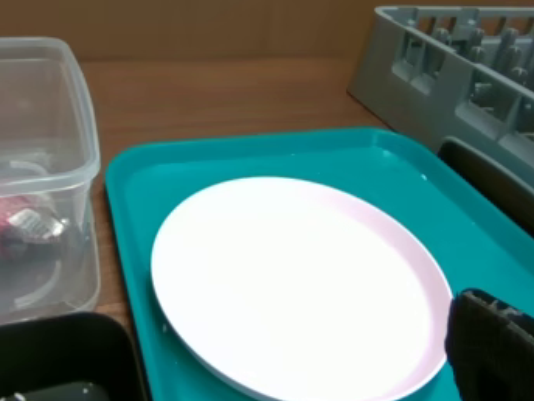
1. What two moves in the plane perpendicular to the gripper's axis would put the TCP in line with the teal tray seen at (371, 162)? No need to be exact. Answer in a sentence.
Move the gripper 15 cm to the right and 16 cm down.
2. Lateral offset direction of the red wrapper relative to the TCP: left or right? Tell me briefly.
left
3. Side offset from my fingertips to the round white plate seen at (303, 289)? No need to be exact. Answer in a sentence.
My estimate is 6 cm to the right.
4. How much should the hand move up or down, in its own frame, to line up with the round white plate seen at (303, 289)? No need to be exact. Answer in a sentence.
Go 16 cm down.
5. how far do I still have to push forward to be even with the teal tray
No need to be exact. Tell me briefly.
Around 34 cm forward.
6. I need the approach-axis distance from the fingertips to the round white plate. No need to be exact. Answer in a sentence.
It's 17 cm.
